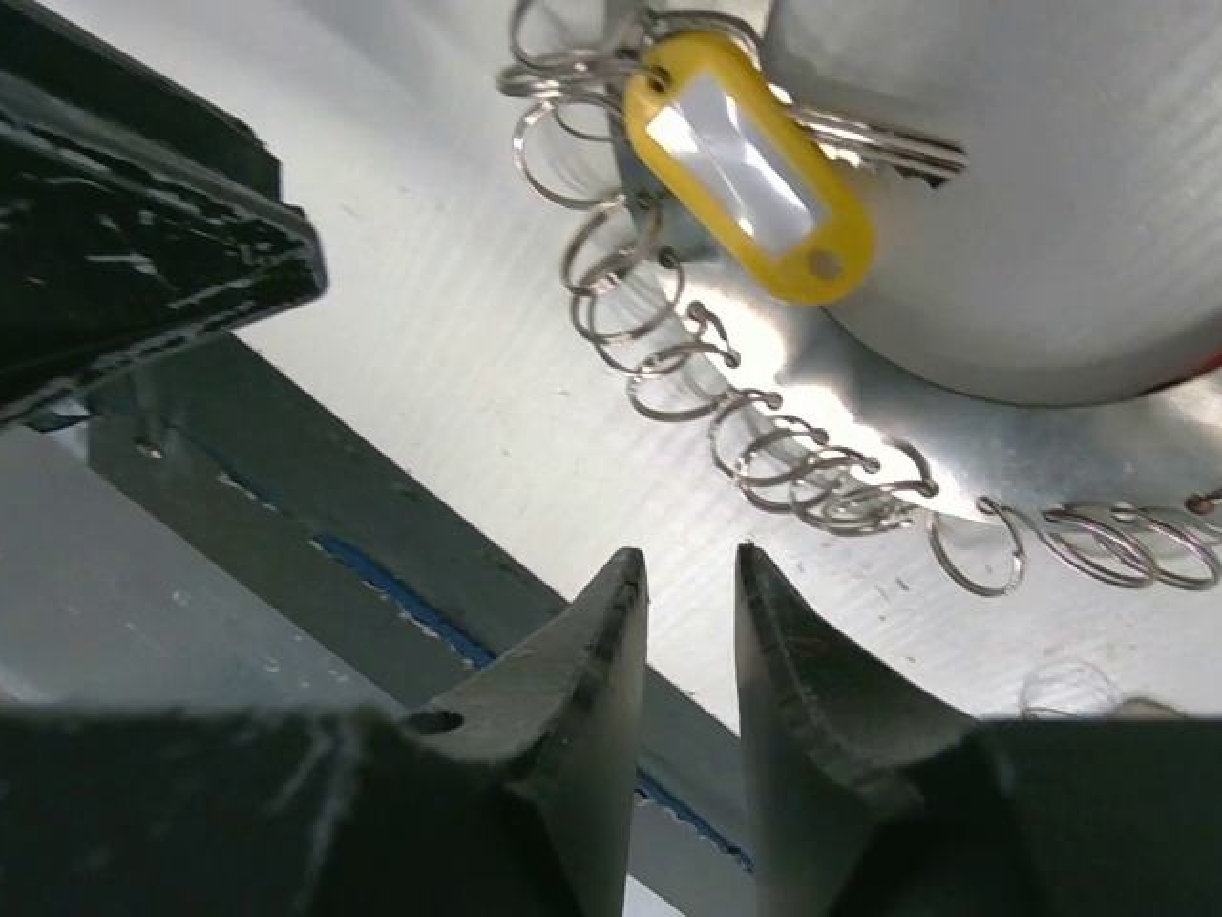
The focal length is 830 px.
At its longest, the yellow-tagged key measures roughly 5 cm.
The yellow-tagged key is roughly 2 cm across.
